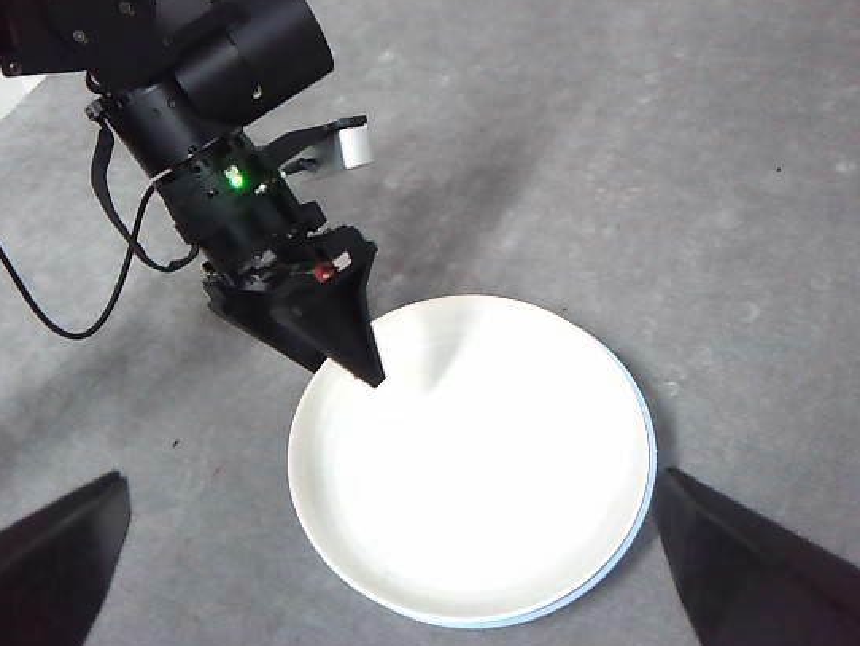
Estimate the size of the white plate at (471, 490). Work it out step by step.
Physical size ≈ 20.9 cm
Edge pixels: (312, 381), (630, 541)
Size in pixels = √((630 - 312)² + (541 - 381)²) = 356 px
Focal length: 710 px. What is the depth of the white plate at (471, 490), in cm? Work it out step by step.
Depth = focal length · physical size / size in pixels = 710 · 20.9 / 356 = 41.7 cm
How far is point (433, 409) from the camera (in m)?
0.451
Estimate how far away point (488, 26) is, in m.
0.689
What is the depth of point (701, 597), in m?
0.106
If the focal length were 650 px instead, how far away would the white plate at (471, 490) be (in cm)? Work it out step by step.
Depth = focal length · physical size / size in pixels = 650 · 20.9 / 356 = 38.2 cm
